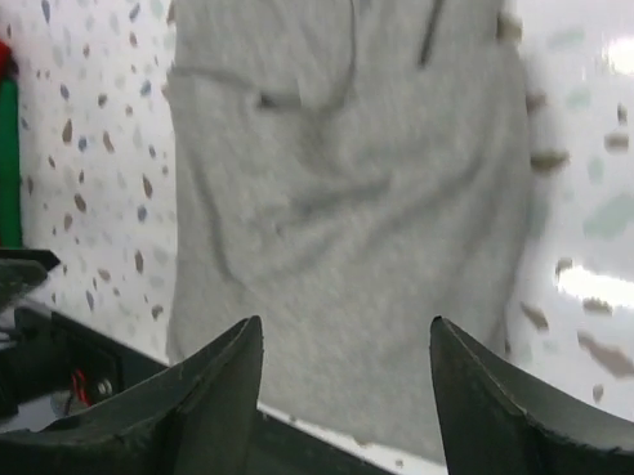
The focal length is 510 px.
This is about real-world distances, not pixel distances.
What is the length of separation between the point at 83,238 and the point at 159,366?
150 mm

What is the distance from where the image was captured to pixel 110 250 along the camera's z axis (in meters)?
0.49

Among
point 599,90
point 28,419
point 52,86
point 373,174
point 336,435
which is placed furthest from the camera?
point 28,419

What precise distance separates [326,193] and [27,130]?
1.298 feet

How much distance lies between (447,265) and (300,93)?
0.13 meters

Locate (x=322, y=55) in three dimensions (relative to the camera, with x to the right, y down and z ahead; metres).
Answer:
(0.004, -0.101, 0.288)

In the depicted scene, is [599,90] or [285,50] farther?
[285,50]

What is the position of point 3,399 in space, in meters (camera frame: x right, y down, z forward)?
(-0.287, 0.149, 0.469)

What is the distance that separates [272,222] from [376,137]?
10.6cm

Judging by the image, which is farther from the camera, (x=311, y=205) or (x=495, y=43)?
(x=311, y=205)

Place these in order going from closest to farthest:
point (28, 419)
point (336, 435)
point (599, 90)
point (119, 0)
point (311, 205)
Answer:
point (599, 90) → point (311, 205) → point (336, 435) → point (119, 0) → point (28, 419)

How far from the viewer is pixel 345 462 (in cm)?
35.1

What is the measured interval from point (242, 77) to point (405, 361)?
0.21 m

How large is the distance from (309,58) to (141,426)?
262mm

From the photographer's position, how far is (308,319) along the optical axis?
0.32 meters

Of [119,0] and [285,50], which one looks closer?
[285,50]

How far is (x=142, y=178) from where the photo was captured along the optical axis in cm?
43.9

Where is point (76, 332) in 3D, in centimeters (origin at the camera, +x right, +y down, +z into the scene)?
(-25.4, 10.1, 54.6)

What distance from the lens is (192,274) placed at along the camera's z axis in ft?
1.33

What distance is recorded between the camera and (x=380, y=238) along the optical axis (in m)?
0.28

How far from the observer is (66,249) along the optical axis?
0.53m

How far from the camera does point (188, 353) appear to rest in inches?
16.31

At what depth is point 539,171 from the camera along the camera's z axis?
0.816 ft
